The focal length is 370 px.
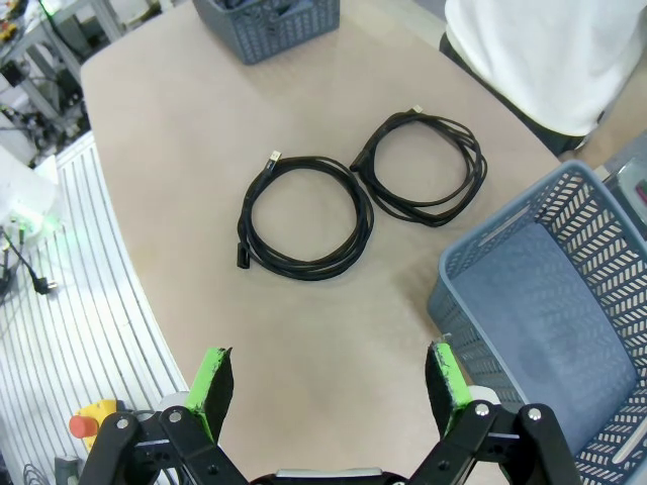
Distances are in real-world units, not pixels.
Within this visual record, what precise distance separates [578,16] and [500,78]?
0.566ft

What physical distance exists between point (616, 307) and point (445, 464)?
0.433 metres

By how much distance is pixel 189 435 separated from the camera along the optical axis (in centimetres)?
8.3

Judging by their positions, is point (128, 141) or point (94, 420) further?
point (128, 141)

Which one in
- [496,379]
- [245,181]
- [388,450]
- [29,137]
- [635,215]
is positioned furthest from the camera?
[29,137]

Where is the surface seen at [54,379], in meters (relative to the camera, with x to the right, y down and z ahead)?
(-0.525, 0.252, 0.546)

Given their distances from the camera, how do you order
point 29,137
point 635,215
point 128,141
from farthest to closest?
point 29,137 → point 635,215 → point 128,141

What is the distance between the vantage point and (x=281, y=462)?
357mm

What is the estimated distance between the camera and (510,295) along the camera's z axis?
40.0 centimetres

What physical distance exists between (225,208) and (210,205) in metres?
0.024

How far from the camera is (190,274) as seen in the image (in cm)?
44.6

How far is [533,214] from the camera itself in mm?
396

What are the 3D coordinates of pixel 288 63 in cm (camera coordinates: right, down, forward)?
(-6.1, -32.1, 57.3)

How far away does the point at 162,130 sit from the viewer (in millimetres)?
542

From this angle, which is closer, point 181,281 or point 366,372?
point 366,372

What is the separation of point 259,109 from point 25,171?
557 millimetres

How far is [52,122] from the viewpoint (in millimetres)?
1476

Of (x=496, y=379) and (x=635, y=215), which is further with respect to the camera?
(x=635, y=215)

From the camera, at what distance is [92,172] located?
2.317 feet

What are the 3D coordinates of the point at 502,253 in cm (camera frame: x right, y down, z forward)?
(22.3, 0.4, 42.0)

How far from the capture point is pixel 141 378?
0.541 metres

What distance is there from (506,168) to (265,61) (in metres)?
0.436

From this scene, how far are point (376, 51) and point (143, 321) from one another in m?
0.622
